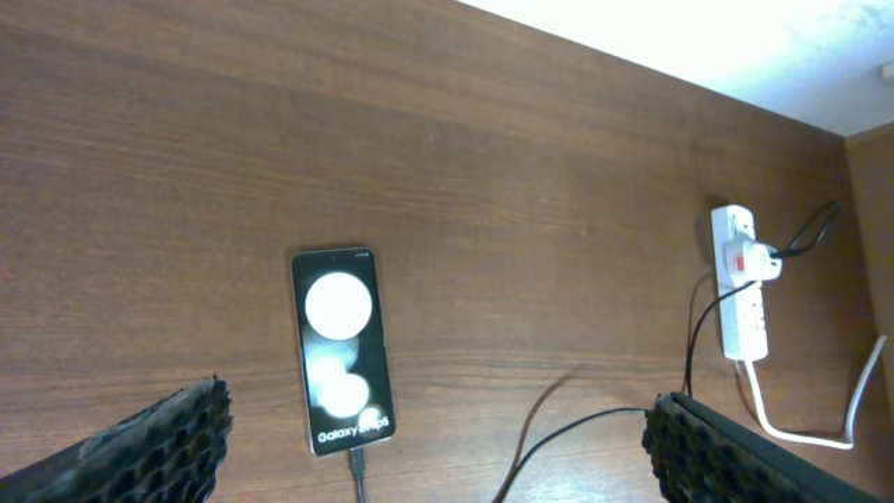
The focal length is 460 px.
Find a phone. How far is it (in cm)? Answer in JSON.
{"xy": [333, 273], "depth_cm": 39.0}
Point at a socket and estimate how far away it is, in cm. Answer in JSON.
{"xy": [743, 326], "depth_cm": 59.0}
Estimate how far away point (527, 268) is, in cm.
48.7
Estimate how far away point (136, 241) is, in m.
0.337
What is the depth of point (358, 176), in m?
0.422
